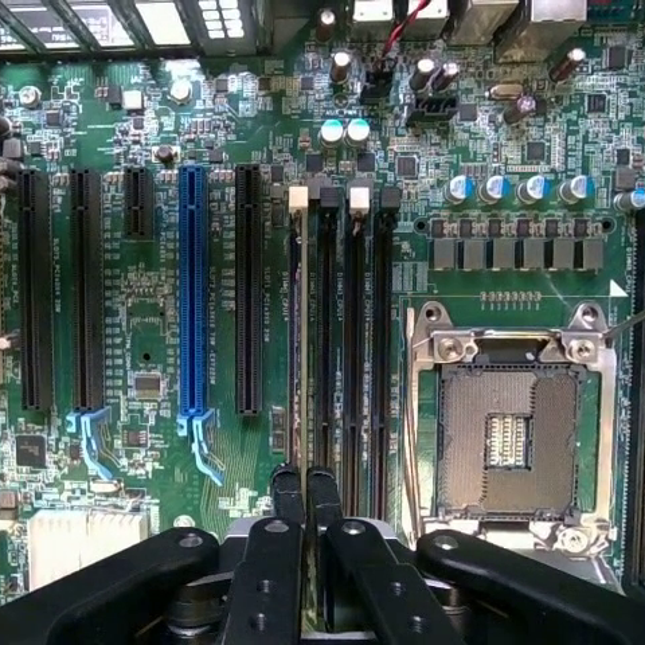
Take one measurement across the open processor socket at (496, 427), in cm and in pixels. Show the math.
True size ≈ 7.6 cm
Edge pixels: (405, 426), (613, 429)
Size in pixels = sqrt((613 - 405)^2 + (429 - 426)^2) = 208 px
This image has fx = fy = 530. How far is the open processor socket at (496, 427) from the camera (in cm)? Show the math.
Depth = focal length * true size / size in pixels = 530 * 7.6 / 208 = 19.4 cm
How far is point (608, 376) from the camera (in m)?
0.190
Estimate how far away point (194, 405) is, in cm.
19.6
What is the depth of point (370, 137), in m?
0.193
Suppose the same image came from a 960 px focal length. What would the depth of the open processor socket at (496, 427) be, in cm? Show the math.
Depth = focal length * true size / size in pixels = 960 * 7.6 / 208 = 35.1 cm
